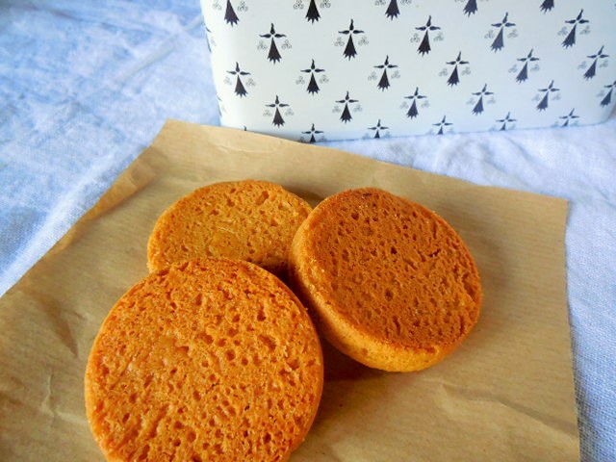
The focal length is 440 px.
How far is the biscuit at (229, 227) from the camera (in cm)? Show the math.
Opposite edges: (155, 222), (300, 226)
True span ≈ 5.2 cm
Span in pixels = √((300 - 155)² + (226 - 222)²) = 145 px
Depth = focal length · true span / span in pixels = 440 · 5.2 / 145 = 15.8 cm
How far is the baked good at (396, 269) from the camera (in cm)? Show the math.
Opposite edges: (293, 279), (480, 279)
True span ≈ 6.1 cm
Span in pixels = 480 - 293 = 187 px
Depth = focal length · true span / span in pixels = 440 · 6.1 / 187 = 14.4 cm
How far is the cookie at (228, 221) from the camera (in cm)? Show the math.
Opposite edges: (154, 225), (299, 227)
True span ≈ 5.3 cm
Span in pixels = √((299 - 154)² + (227 - 225)²) = 145 px
Depth = focal length · true span / span in pixels = 440 · 5.3 / 145 = 16.1 cm
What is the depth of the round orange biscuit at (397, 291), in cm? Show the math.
Opposite edges: (292, 279), (480, 279)
True span ≈ 6.1 cm
Span in pixels = 480 - 292 = 188 px
Depth = focal length · true span / span in pixels = 440 · 6.1 / 188 = 14.3 cm
